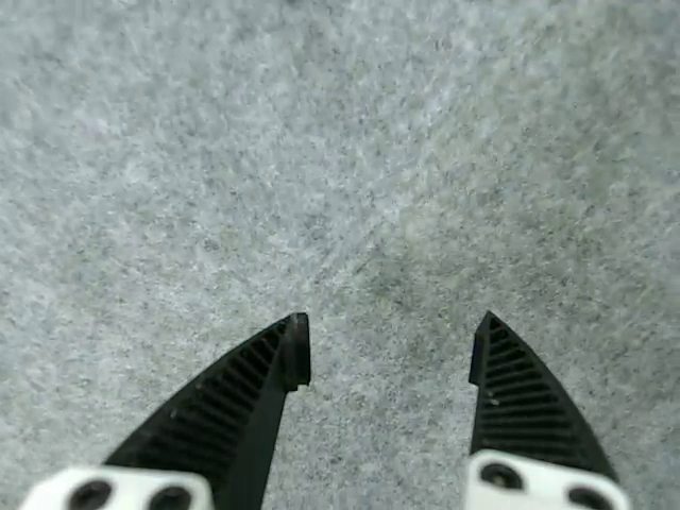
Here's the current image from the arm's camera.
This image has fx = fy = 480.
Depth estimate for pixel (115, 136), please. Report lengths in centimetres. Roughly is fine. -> 15 centimetres.
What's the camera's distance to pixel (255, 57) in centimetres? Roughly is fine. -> 14 centimetres.
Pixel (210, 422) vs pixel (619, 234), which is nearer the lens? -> Pixel (210, 422).
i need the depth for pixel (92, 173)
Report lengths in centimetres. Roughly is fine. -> 15 centimetres.
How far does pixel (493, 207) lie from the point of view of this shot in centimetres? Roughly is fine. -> 15 centimetres.
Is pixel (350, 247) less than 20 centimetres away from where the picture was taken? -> Yes.
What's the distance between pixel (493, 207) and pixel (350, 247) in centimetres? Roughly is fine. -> 5 centimetres.
